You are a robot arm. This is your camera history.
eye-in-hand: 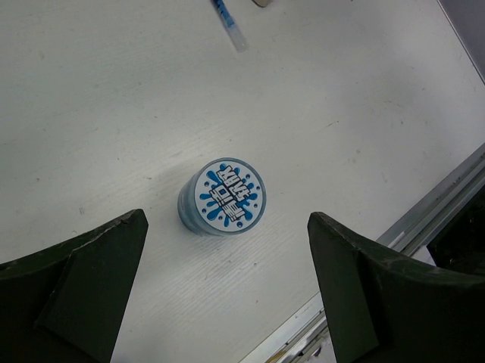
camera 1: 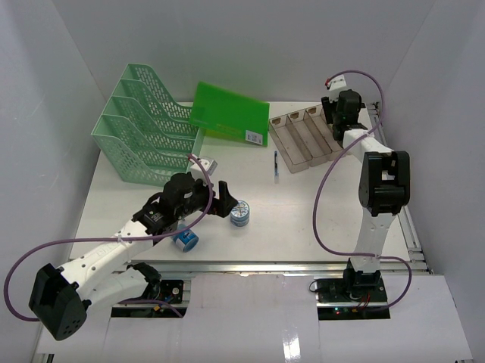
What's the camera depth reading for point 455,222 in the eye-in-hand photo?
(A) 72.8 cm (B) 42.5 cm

(B) 42.5 cm

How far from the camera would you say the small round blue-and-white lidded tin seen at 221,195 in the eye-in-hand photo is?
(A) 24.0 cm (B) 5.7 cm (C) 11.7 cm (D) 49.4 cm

(A) 24.0 cm

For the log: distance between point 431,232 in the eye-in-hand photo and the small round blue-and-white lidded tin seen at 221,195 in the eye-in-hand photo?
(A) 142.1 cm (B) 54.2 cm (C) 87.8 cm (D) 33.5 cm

(D) 33.5 cm

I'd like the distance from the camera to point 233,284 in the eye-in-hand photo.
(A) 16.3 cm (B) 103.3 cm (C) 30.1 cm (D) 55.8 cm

(C) 30.1 cm

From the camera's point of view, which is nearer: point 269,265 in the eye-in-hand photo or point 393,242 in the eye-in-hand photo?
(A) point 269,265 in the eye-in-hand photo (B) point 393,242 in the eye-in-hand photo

(A) point 269,265 in the eye-in-hand photo

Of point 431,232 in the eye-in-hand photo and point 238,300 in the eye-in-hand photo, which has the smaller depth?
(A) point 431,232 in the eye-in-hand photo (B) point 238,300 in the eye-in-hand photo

(B) point 238,300 in the eye-in-hand photo

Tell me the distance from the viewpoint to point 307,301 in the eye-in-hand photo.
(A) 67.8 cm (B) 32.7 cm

(B) 32.7 cm

